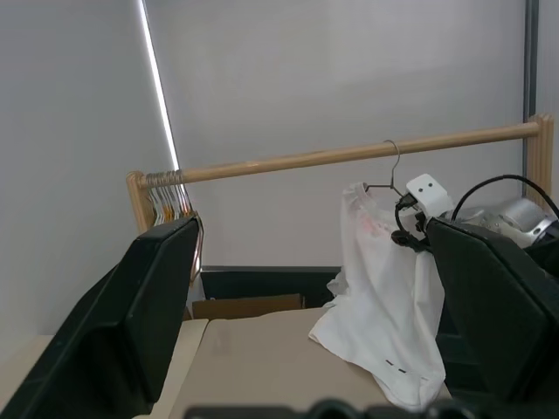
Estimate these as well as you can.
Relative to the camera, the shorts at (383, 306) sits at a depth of 0.601 m.
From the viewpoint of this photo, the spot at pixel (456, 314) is 0.096 m away.
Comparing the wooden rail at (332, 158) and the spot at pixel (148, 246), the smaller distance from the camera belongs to the spot at pixel (148, 246).
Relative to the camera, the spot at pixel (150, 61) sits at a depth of 1.439 m.
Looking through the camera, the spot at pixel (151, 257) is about 0.072 m away.
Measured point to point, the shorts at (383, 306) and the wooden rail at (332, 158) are 0.335 m apart.
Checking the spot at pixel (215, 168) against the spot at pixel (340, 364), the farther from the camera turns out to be the spot at pixel (215, 168).
